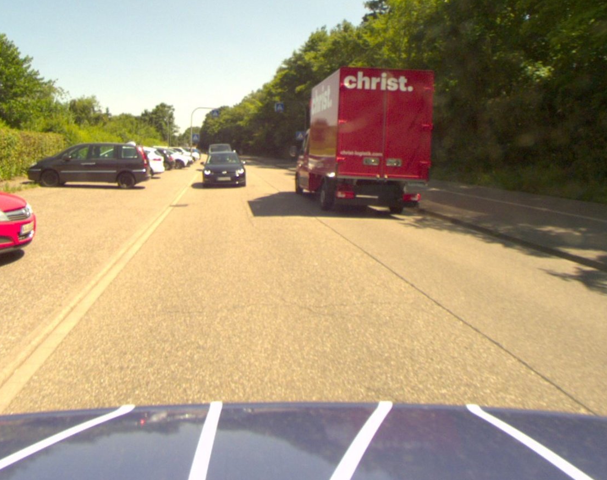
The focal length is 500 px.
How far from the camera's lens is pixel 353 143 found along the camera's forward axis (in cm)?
1057

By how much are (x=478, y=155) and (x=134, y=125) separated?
1857 inches

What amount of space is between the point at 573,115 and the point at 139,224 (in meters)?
13.3

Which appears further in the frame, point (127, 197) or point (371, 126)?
point (127, 197)

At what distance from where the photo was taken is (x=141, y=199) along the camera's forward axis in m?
15.8

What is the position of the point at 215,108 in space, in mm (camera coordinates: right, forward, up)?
(-9893, 52759, 14440)

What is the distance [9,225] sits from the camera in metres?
5.99

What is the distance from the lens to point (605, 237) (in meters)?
10.9

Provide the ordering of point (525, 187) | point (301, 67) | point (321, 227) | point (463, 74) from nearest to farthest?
1. point (321, 227)
2. point (525, 187)
3. point (463, 74)
4. point (301, 67)

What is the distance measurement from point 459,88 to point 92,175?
14.9m

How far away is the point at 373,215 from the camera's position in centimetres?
1112

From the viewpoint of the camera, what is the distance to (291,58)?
47.7 meters

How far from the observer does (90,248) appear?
26.6ft

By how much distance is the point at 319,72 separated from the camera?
143 feet

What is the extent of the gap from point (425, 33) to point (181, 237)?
24282 millimetres

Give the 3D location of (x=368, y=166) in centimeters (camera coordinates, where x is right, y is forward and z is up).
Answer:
(125, 1075, 156)

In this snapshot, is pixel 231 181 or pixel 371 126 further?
pixel 231 181

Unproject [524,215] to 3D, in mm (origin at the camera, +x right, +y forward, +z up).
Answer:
(5312, 13685, 729)

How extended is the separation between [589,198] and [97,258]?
13.4 metres

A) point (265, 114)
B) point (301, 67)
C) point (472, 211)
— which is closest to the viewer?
point (472, 211)

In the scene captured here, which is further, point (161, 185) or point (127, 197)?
point (161, 185)

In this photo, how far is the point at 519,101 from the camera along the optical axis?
17.9m

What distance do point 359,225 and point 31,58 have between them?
28.9 meters
